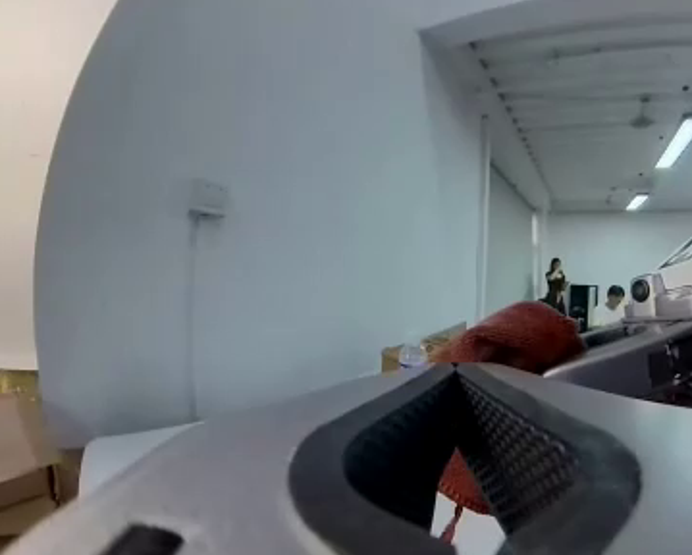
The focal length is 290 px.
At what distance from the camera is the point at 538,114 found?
1.997 metres

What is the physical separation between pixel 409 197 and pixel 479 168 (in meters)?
1.120

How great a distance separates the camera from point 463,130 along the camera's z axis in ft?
5.859

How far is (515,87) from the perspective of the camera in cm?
173.8

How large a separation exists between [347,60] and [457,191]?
1.141m

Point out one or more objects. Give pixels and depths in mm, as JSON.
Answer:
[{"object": "cloth", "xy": [507, 334], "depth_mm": 119}]

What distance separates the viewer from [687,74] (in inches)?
29.77

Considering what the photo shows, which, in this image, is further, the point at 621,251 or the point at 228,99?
the point at 621,251

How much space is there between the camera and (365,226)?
1.139m

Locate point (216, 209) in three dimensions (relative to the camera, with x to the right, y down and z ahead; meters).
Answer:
(-0.321, -0.155, 0.721)

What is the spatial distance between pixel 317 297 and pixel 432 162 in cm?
102.4

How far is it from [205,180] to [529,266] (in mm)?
4333

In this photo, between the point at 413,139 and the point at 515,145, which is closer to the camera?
the point at 413,139

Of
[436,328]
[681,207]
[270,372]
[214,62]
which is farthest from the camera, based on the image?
[681,207]

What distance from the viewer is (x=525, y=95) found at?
179.4 centimetres

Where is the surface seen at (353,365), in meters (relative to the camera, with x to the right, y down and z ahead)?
(0.020, 0.334, 1.139)

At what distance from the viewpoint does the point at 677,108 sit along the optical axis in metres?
1.104

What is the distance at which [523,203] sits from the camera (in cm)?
355.4
